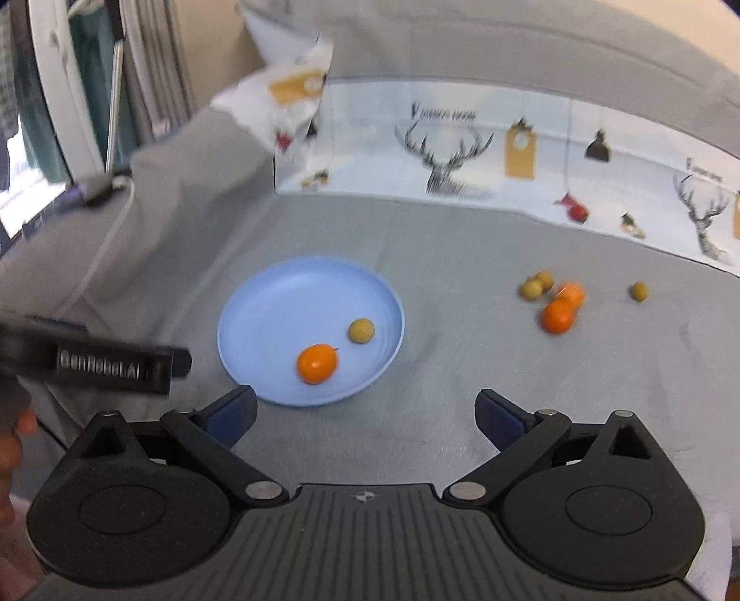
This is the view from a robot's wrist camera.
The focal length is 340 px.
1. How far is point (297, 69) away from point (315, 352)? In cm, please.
roughly 52cm
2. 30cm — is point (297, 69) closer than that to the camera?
no
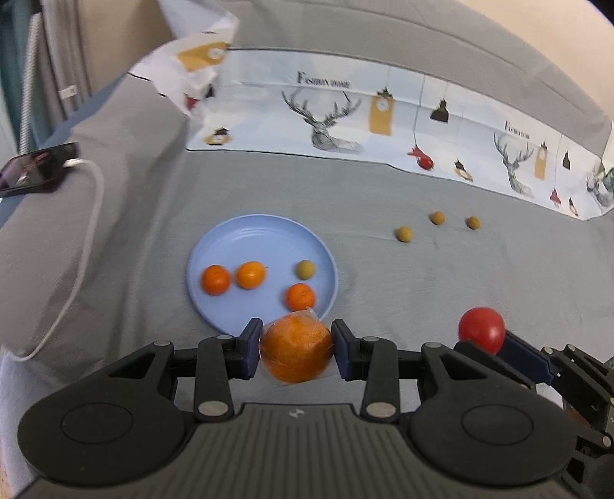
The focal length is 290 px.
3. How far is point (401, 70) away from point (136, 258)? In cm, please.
roughly 67cm
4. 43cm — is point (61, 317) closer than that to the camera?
yes
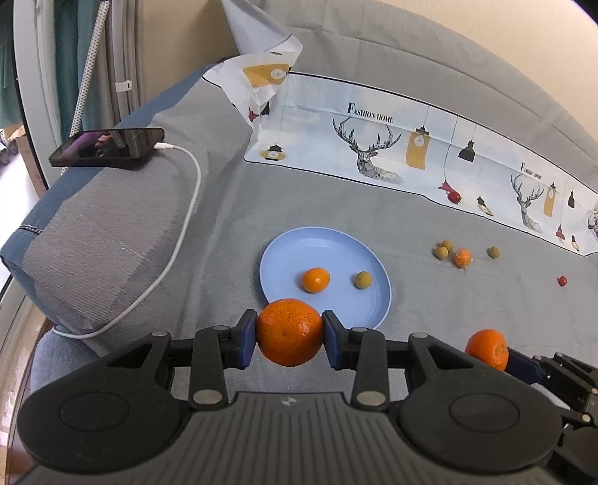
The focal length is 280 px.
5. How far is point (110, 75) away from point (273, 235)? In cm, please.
roughly 68cm
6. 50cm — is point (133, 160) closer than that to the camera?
yes
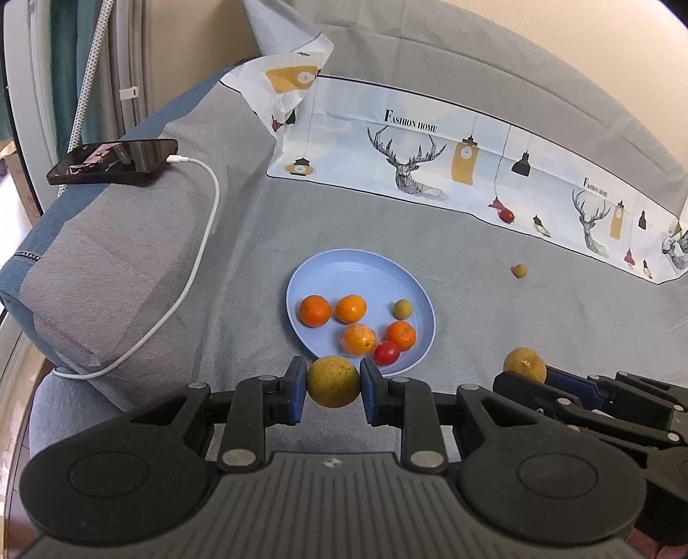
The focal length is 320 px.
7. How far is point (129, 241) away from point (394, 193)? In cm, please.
roughly 51cm
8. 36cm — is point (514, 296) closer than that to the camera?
no
